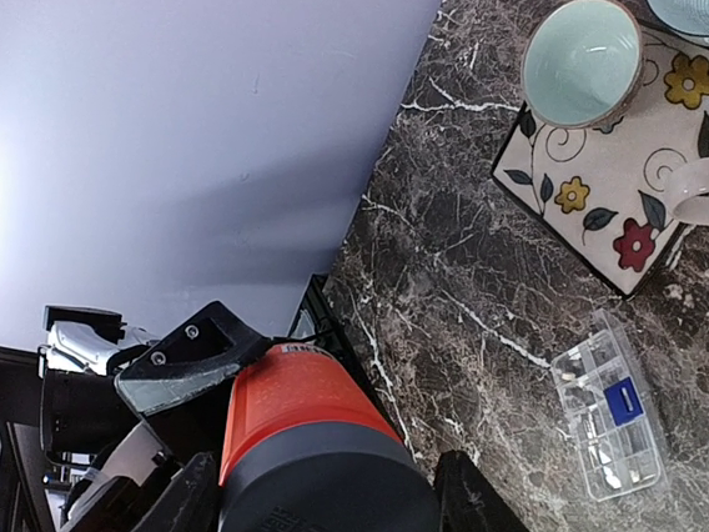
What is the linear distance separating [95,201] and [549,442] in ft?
2.249

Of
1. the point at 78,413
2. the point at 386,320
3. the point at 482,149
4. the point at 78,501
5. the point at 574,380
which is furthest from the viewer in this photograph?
the point at 386,320

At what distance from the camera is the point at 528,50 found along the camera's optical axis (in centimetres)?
32.6

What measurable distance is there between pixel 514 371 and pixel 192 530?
0.370 m

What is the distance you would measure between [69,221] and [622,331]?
74.3cm

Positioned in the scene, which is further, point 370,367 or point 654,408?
point 370,367

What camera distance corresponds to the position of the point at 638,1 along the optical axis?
0.287 m

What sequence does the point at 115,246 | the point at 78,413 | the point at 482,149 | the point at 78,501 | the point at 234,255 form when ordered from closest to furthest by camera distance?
the point at 78,501 < the point at 78,413 < the point at 482,149 < the point at 115,246 < the point at 234,255

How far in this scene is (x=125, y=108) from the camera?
1.756 ft

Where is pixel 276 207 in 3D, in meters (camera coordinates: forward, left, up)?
(0.704, 0.130, 0.097)

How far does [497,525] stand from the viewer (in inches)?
2.52

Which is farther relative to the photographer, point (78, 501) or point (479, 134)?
point (479, 134)

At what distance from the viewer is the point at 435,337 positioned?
1.621 feet

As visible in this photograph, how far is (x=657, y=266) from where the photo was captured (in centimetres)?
26.3

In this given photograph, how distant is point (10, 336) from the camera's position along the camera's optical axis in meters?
0.628

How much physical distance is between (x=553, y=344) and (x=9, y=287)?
825 mm

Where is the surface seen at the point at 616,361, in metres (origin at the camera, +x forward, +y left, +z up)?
(0.291, -0.207, -0.075)

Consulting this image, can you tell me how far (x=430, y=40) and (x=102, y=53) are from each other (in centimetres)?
48.5

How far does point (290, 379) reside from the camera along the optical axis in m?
0.129

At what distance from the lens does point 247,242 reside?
71.8cm

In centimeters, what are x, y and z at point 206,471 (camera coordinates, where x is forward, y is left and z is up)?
(8.2, 3.1, -4.5)

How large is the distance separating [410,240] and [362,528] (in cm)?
49.9

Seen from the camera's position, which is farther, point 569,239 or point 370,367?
point 370,367
